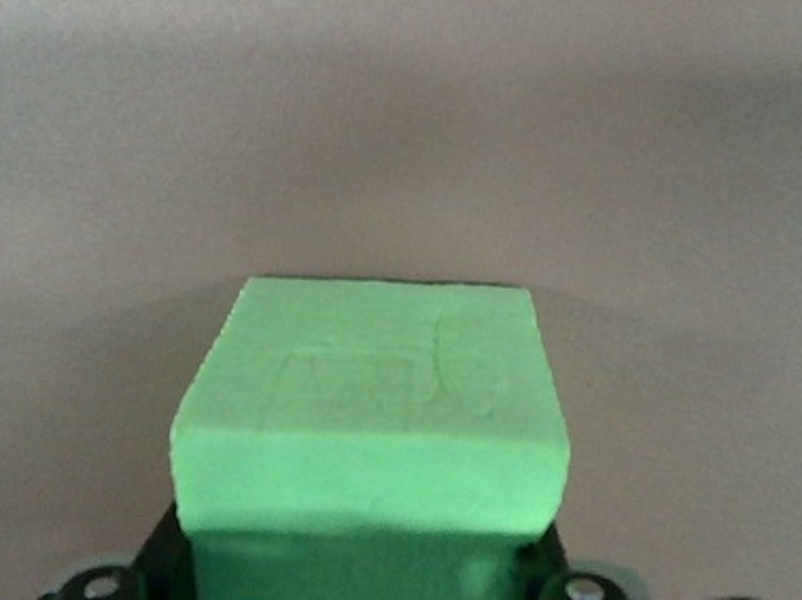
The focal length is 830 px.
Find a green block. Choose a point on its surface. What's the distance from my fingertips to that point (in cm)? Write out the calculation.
Where the fingertips would meet: pixel (364, 542), depth: about 16.4 cm
Green block: pixel (370, 454), depth: about 12.0 cm
Forward = object depth - fingertip depth = 12.0 - 16.4 = -4.4 cm
Right of the fingertips: about 0.4 cm
Down from the fingertips: about -3.0 cm
Distance = sqrt(forward^2 + right^2 + down^2) = sqrt((-4.4)^2 + 0.4^2 + (-3.0)^2) = 5.3 cm
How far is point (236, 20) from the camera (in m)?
0.160
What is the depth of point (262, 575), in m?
0.127
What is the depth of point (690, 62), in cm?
16.2
